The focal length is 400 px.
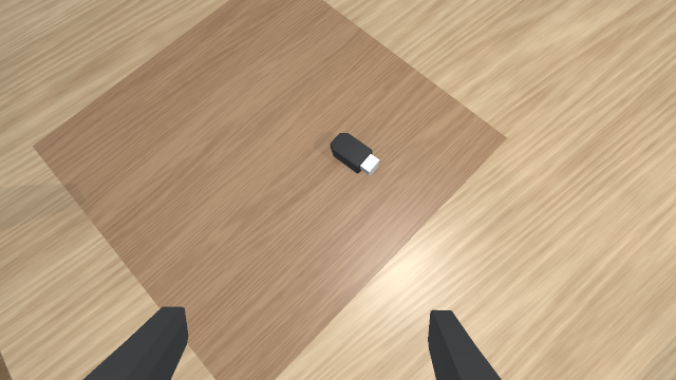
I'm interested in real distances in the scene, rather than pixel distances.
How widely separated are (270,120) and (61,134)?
0.191 meters

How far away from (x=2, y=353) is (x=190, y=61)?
281 millimetres

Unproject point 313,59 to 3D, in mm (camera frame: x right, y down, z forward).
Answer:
(-23, -123, 381)

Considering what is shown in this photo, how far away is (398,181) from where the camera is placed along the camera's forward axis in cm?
33.4

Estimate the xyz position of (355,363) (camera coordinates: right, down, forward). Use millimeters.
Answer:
(12, 123, 287)

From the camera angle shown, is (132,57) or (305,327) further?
(132,57)

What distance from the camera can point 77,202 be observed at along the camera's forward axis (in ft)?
1.121

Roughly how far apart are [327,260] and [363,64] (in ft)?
0.607

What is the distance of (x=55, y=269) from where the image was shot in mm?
322

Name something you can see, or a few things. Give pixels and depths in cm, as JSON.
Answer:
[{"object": "plug", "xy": [354, 153], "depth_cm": 32.7}]

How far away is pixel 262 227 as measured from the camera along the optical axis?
325 mm

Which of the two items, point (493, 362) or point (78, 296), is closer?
point (493, 362)

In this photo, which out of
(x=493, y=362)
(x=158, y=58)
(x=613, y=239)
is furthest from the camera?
(x=158, y=58)

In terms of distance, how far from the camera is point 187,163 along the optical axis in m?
0.349

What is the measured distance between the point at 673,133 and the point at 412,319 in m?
0.269

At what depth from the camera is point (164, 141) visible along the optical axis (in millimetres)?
358

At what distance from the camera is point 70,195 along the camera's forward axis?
0.344 m

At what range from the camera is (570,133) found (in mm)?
341
